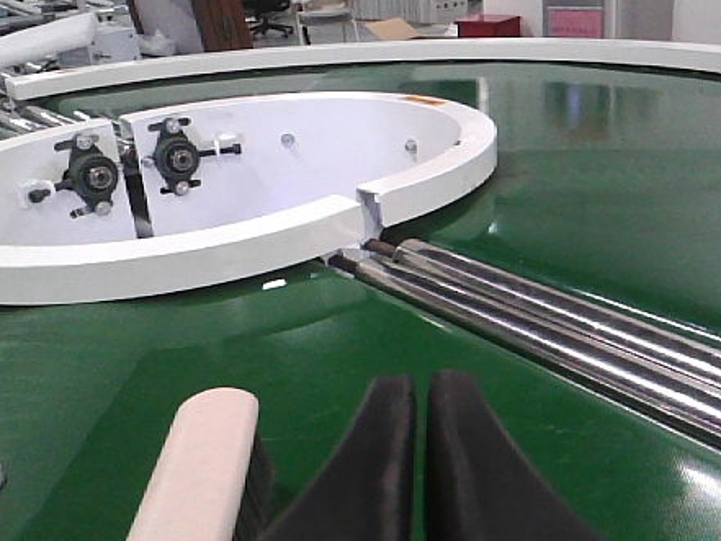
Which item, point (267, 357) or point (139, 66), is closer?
point (267, 357)

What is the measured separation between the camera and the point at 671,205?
2.334ft

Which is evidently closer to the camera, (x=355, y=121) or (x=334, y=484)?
(x=334, y=484)

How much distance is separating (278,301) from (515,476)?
51.4 centimetres

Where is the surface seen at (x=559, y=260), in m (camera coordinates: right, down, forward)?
(0.156, -0.008, 0.626)

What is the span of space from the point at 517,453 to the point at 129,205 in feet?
3.491

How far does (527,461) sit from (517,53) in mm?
1509

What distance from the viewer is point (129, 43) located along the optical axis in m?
2.071

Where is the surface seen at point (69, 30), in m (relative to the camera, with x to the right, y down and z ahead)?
(-0.664, -0.553, 1.896)

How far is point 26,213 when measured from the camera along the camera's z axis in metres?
0.997

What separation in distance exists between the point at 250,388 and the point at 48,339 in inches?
6.89

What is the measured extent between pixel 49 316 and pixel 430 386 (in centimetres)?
54.4

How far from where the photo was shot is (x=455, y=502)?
0.087 m

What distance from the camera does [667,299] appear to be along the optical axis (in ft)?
1.785

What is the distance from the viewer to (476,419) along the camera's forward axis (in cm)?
10.6

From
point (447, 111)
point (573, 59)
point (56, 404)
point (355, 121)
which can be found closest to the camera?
point (56, 404)

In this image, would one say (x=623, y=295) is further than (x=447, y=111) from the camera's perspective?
No

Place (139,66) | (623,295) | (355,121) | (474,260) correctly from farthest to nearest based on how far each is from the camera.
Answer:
(139,66) > (355,121) > (474,260) > (623,295)

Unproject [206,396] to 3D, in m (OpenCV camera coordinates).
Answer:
(-0.069, 0.057, 0.378)

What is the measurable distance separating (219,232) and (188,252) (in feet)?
0.114

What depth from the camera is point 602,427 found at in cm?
41.4

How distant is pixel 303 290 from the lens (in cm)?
61.4

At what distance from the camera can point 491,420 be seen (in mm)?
108
